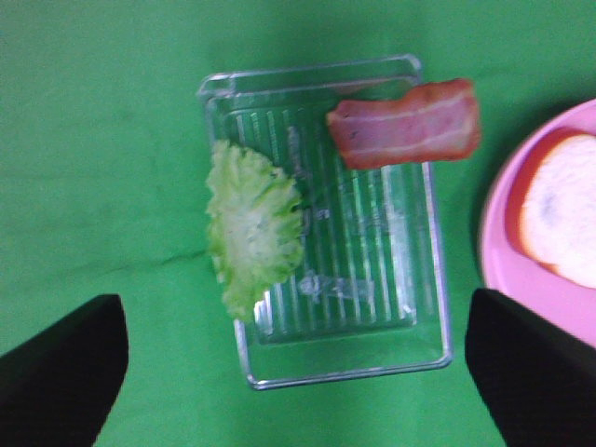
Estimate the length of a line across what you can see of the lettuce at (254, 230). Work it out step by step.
Real span: about 10.5 cm
Opposite edges: (252, 150), (257, 301)
Span in pixels = sqrt((257 - 252)^2 + (301 - 150)^2) = 151 px
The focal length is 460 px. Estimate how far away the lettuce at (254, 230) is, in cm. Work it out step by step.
Depth = focal length * real span / span in pixels = 460 * 10.5 / 151 = 32.0 cm
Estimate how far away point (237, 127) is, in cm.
32.0
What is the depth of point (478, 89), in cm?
32.6
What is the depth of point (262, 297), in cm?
32.3
